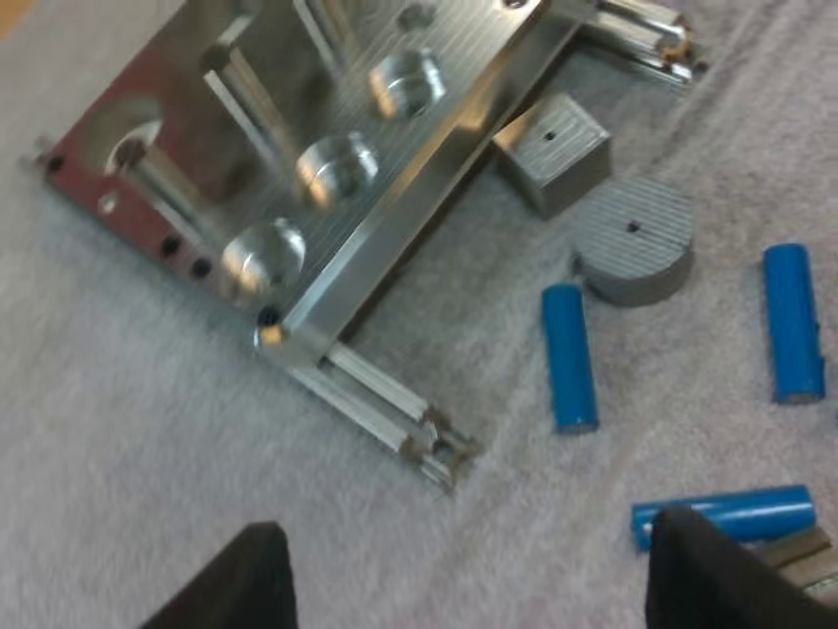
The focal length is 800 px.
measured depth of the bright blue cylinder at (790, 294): 32.6 cm
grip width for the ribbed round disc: 4.8 cm
